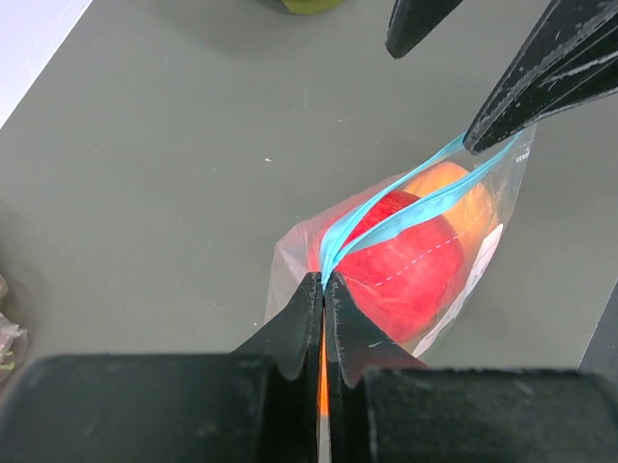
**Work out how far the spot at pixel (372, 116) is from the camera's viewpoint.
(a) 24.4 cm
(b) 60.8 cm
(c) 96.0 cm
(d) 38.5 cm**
d

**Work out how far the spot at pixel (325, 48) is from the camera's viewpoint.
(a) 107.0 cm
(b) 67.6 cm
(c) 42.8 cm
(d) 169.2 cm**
c

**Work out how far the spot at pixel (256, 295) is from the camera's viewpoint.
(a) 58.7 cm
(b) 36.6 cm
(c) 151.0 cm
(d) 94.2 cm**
b

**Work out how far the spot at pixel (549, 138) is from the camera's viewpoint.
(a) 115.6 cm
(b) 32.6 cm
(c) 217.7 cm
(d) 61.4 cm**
b

